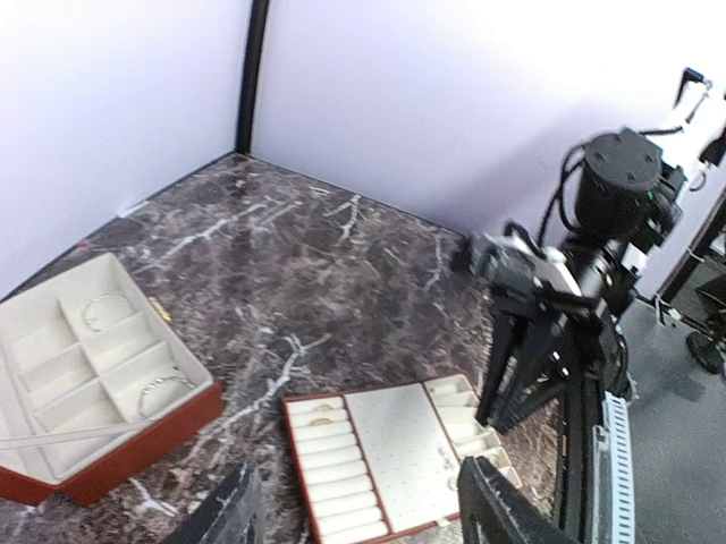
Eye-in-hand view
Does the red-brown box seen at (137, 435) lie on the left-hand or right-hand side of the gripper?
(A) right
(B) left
B

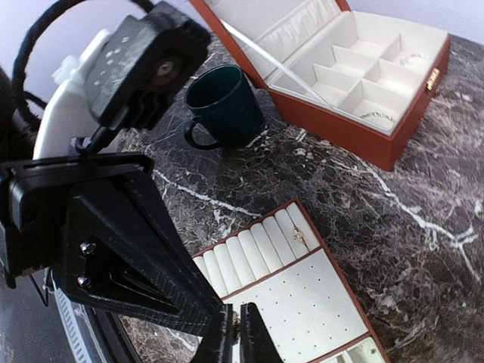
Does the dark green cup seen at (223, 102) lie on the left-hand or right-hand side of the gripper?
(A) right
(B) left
B

